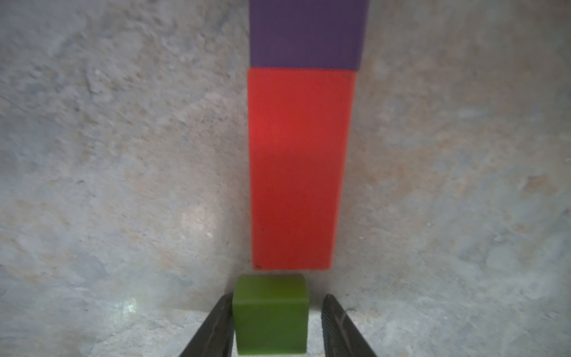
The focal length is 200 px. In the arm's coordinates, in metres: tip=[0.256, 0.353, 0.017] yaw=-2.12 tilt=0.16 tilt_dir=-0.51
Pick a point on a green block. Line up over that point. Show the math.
Green block: pixel (270, 300)
Going straight down, the gripper lands at: (279, 301)
Offset right in the picture: about -0.003 m
Offset up in the picture: about 0.013 m
Picture right, in the arm's axes = (cos(yaw), sin(yaw)) = (cos(-2.12), sin(-2.12)) = (-0.522, -0.853)
Picture up, in the arm's axes = (-sin(yaw), cos(yaw)) = (0.853, -0.522)
Move = offset right * picture right + offset up * picture up = -0.003 * (-0.522, -0.853) + 0.013 * (0.853, -0.522) = (0.013, -0.004) m
Target = tip + move = (0.256, 0.353) + (0.013, -0.004) = (0.269, 0.349) m
Distance to move = sqrt(0.013^2 + (-0.004)^2) = 0.014 m
Already lined up (within 0.02 m)? 0.014 < 0.02, so yes
